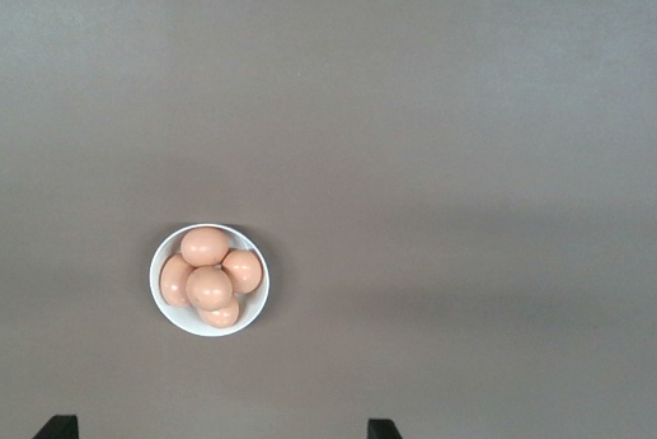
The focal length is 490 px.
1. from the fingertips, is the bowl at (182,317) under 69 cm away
Yes.
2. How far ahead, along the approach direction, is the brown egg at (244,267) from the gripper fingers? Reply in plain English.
32.1 cm or so.
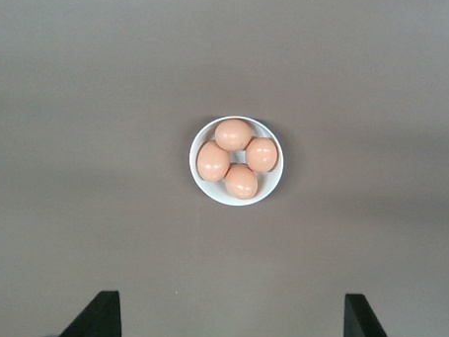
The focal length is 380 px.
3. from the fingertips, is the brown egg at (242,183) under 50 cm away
Yes.
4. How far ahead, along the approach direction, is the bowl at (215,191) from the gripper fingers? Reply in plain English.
33.9 cm or so.
